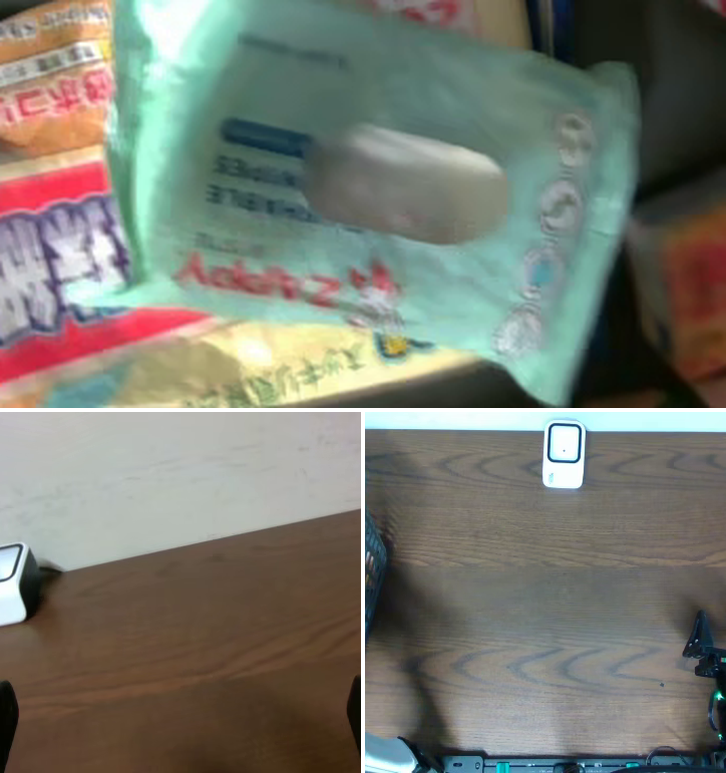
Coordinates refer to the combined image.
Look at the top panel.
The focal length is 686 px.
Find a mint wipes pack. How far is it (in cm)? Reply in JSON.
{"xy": [356, 190], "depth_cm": 14.6}
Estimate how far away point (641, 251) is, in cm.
19.3
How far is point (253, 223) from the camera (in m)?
0.146
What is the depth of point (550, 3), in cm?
17.5
